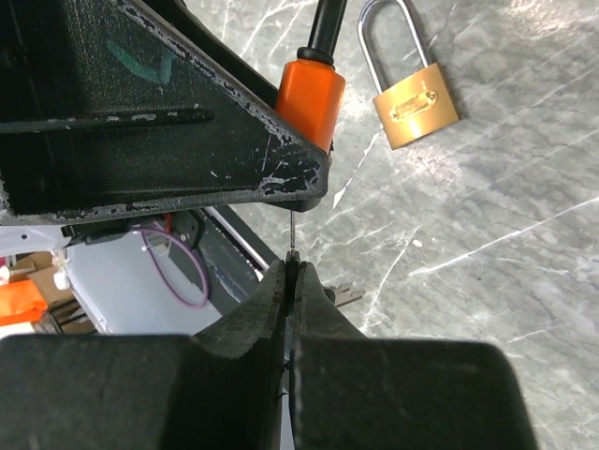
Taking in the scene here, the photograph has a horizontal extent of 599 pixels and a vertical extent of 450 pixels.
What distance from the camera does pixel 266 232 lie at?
17.21 inches

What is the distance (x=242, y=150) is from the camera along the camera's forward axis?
0.323ft

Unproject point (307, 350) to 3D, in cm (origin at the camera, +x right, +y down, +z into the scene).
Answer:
(0.0, 1.1, 3.3)

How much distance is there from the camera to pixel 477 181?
27.8 centimetres

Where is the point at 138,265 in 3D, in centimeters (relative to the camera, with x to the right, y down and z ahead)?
(-30.3, 7.7, 66.3)

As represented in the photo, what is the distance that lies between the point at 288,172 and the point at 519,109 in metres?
0.221

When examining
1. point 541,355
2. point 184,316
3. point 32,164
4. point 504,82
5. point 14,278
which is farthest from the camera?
point 14,278

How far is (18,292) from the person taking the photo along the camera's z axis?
2037 mm

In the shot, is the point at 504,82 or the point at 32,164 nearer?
the point at 32,164

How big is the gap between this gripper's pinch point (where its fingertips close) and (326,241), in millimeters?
237

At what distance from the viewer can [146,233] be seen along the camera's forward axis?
60.1cm

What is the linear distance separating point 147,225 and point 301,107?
1.805 ft

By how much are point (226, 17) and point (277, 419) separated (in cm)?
41.3

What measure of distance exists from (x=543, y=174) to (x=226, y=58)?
0.226m

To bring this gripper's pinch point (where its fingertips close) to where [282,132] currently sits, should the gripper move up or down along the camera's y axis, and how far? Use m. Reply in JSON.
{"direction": "up", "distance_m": 0.042}

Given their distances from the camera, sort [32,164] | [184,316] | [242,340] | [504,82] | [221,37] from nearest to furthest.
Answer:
[242,340], [32,164], [504,82], [221,37], [184,316]

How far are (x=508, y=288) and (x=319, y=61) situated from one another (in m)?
0.256

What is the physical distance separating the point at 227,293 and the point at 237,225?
0.346 ft

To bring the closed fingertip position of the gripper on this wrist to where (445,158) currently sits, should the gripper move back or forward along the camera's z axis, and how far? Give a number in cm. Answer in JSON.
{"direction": "forward", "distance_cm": 13.9}

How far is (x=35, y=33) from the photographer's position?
3.48 inches

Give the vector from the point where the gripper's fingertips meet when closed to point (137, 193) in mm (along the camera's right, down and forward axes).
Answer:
(-41, -26, -49)

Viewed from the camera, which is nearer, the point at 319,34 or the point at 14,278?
the point at 319,34

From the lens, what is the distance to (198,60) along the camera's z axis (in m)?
0.089

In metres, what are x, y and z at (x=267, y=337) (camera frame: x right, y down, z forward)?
(-0.008, 0.023, 0.074)

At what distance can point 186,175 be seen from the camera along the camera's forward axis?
10.0 centimetres

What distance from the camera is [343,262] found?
0.378m

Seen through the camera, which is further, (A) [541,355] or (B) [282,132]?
(A) [541,355]
